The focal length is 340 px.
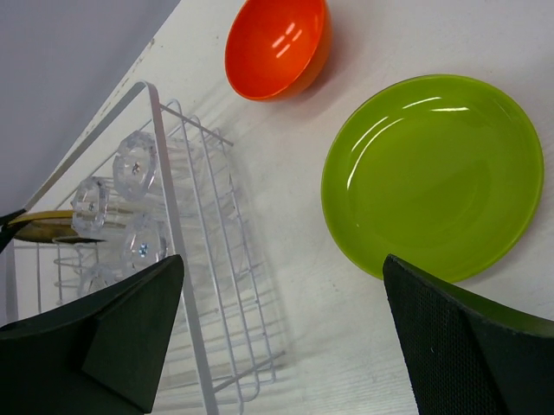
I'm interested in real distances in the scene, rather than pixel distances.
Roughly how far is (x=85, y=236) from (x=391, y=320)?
32.0 centimetres

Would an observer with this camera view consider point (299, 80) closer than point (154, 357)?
No

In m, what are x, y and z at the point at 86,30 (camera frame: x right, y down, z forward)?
(-0.301, -0.279, 0.514)

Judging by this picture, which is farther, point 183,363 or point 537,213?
point 183,363

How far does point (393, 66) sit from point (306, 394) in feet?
0.978

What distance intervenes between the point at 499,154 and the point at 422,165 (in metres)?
0.051

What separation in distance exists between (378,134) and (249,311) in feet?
0.709

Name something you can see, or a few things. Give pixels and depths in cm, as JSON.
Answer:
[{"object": "green plate", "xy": [433, 173], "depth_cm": 25.0}, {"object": "orange bowl", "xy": [277, 45], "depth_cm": 33.5}]

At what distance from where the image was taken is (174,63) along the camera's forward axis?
1.587ft

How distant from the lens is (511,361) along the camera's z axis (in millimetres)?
67

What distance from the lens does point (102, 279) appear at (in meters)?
0.328

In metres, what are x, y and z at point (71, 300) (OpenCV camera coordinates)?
(-0.383, 0.158, 0.606)

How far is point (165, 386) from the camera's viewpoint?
0.425 meters

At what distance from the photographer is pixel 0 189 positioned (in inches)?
30.43

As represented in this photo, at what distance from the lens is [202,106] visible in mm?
435

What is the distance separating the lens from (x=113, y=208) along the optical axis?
1.136 ft

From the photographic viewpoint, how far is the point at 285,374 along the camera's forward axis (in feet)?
1.053

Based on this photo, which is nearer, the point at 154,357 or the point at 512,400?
the point at 512,400
